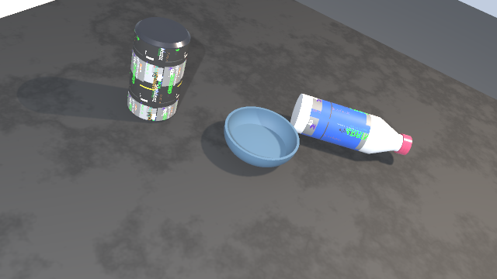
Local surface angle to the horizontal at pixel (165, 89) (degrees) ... 90 deg
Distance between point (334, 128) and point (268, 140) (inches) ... 3.7 inches
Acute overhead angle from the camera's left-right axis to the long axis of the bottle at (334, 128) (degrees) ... 8 deg
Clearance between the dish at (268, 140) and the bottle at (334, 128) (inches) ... 0.3 inches
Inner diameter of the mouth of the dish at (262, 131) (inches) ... 3.8 inches
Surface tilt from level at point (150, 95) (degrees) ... 90 deg
